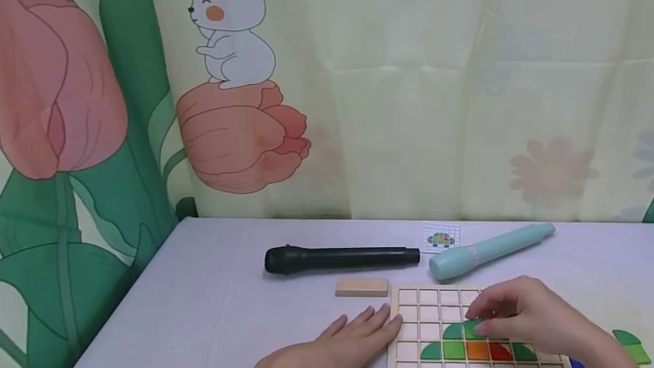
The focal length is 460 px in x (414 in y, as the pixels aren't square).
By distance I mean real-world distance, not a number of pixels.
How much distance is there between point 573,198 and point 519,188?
0.099m

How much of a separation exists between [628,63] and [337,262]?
1.815 feet

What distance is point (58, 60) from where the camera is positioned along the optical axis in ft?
2.075

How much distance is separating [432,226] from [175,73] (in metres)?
0.497

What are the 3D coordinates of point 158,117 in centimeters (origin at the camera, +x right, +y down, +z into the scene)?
(-28.0, -12.7, 81.6)

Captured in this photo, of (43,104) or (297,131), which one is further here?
(297,131)

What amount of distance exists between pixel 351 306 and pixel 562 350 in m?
0.293

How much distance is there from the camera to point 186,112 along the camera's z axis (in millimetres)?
746

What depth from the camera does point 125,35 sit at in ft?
2.351

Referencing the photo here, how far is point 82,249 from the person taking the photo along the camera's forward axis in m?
0.715

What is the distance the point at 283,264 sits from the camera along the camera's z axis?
73.5cm

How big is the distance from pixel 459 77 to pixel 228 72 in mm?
352

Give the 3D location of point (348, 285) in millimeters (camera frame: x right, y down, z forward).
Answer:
(35, 164, 707)

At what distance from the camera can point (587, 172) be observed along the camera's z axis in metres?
0.719

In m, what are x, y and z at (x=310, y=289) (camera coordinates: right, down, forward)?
(-0.020, 0.168, 0.710)

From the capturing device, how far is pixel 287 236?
0.808 meters

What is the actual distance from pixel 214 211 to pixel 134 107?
0.260 m

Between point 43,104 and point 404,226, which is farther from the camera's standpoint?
point 404,226

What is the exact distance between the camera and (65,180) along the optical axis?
2.235 ft

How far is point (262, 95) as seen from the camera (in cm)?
74.0
